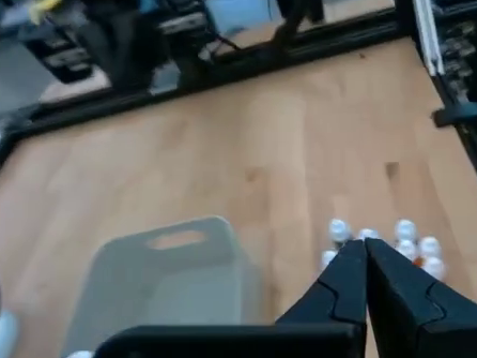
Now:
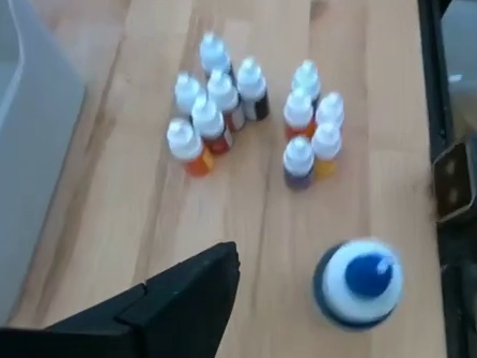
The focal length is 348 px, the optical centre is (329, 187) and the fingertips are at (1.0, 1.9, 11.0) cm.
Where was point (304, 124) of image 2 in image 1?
[413, 260]
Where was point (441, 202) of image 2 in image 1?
out of view
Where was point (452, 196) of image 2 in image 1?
out of view
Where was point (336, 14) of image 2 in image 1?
[404, 168]
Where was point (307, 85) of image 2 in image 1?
[408, 235]
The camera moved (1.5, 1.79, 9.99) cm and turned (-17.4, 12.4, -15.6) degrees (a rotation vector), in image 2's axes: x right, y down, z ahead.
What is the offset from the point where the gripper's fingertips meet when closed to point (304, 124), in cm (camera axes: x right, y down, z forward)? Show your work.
In image 1: (413, 260)
Lens distortion: small
Without the rotation = (413, 260) rotated by (17.4, -12.4, 15.6) degrees = (328, 163)
Shift in y = 163 - 124 = 39 px
Pixels from centre = 163 - 187 = -24 px
Depth = (focal length × move down - pixels from centre × move ahead) / shift = (348 × 1.79 - (-24) × 9.99) / 39 = (622.92 - (-239.76)) / 39 = 862.68 / 39 = 22.1 cm
Right of the camera = (x - centre x) × depth / focal length = (304 - 329) × 22.1 / 348 = -1.6 cm
Down from the camera = (y - centre y) × depth / focal length = (124 - 187) × 22.1 / 348 = -4.0 cm
Offset = (right, down, depth) - fingertips = (-1.6, -4.0, 22.1) - (1.0, 1.9, 11.0) = (-2.6, -5.9, 11.1) cm
Would the fingertips close on that exact spot? no
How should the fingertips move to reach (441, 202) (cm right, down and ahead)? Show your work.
In image 1: out of view, so can't triangulate
Depth ≈ 21.5 cm
Right of the camera = (x - centre x) × depth / focal length = (441 - 329) × 21.5 / 348 = 6.9 cm
Down from the camera = (y - centre y) × depth / focal length = (202 - 187) × 21.5 / 348 = 0.9 cm
Offset = (right, down, depth) - fingertips = (6.9, 0.9, 21.5) - (1.0, 1.9, 11.0) = (5.9, -1.0, 10.5) cm
Would the fingertips close on that exact spot? no
